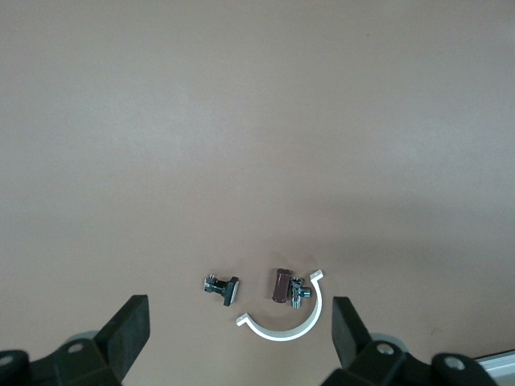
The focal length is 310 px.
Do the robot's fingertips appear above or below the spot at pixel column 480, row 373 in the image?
The robot's fingertips appear above the spot at pixel column 480, row 373 in the image.
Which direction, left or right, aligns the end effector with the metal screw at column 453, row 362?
The metal screw at column 453, row 362 is positioned to the gripper's right.
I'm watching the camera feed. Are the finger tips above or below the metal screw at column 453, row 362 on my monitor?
The finger tips appear above the metal screw at column 453, row 362 in the image.
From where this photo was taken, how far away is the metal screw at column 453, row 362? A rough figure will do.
The depth of the metal screw at column 453, row 362 is 10 centimetres.
